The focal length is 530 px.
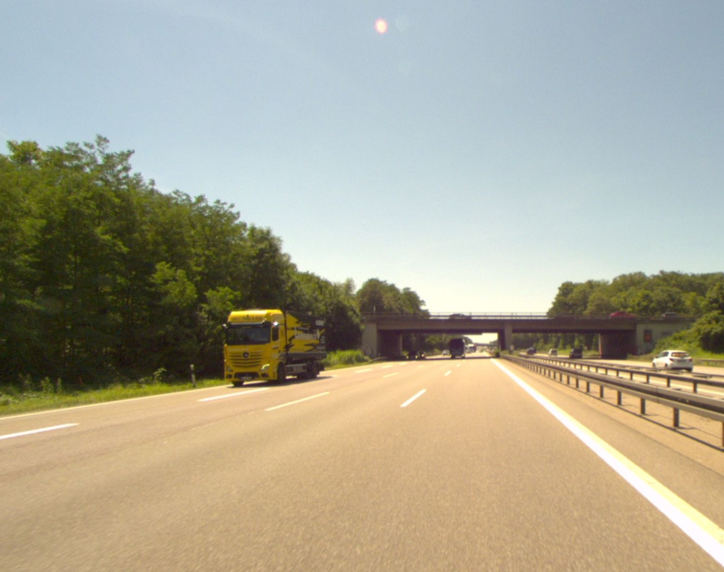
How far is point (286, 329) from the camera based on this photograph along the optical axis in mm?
30375

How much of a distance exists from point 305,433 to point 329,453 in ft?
8.26

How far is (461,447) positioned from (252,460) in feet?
10.9

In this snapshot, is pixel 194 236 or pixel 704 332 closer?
pixel 194 236

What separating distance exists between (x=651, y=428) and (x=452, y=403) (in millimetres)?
6989

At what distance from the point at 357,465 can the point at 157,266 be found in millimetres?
28814

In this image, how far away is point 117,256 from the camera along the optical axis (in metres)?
36.7

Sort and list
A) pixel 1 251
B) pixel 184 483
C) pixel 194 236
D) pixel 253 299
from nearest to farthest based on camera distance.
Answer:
pixel 184 483 → pixel 1 251 → pixel 194 236 → pixel 253 299

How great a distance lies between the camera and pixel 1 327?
92.4 feet

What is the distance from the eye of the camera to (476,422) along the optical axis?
11.2 m

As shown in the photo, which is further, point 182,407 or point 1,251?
point 1,251

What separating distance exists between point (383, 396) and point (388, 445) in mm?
10018

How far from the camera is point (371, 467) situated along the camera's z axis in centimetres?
745

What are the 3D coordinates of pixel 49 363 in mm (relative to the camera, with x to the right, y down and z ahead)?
(-15522, 4272, 31343)

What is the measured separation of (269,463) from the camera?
8.32m

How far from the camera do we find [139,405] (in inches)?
797

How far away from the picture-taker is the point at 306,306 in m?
59.7

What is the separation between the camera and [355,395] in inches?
791

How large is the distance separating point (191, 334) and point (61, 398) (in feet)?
36.8

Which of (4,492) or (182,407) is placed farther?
(182,407)

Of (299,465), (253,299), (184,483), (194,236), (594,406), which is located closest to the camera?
(184,483)

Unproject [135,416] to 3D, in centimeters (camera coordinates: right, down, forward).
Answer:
(-627, 385, 1677)

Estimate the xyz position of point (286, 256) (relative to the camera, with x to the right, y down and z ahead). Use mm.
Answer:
(-6256, -2429, 52219)
